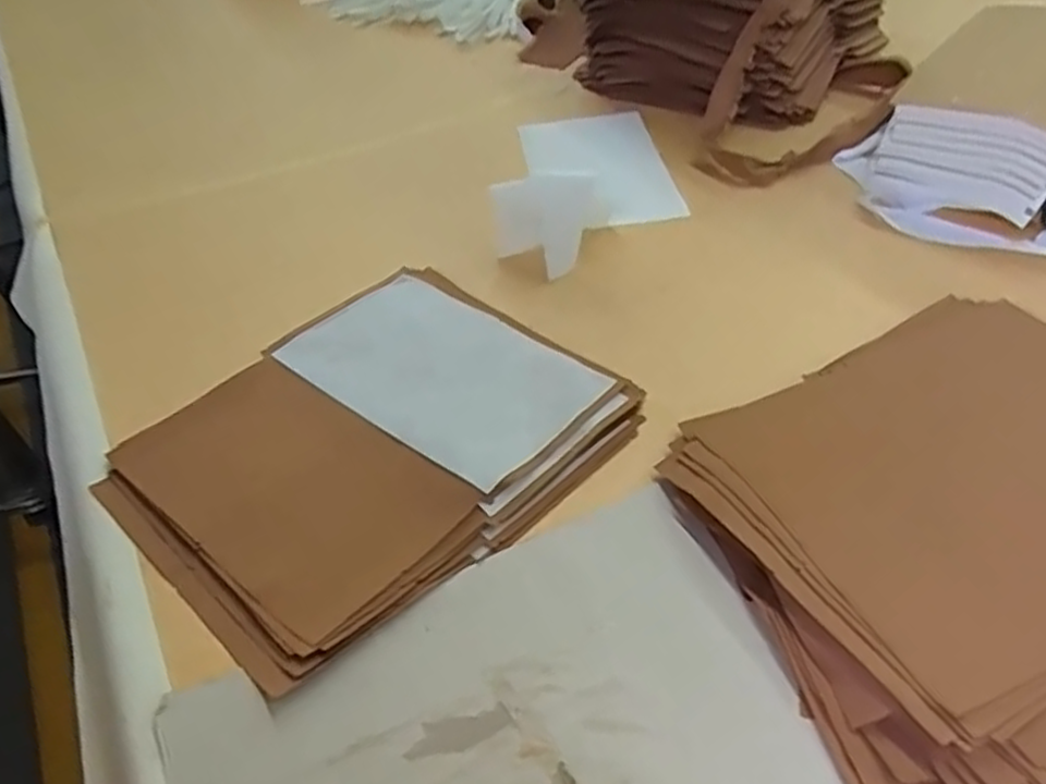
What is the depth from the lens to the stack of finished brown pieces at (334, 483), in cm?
44.3
